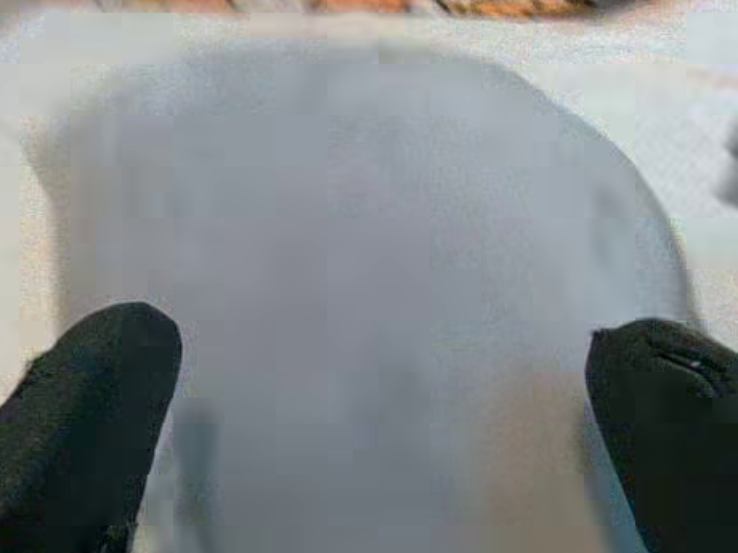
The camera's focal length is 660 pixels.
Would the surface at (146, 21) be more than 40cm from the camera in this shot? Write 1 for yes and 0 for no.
1

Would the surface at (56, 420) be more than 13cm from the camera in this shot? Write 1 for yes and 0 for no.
0

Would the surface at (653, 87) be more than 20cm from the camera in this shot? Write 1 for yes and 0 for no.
1

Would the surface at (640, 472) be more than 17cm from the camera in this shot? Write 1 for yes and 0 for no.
0

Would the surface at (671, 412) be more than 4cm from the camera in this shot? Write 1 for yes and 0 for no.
1

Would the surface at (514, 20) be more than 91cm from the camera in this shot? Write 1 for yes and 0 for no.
0

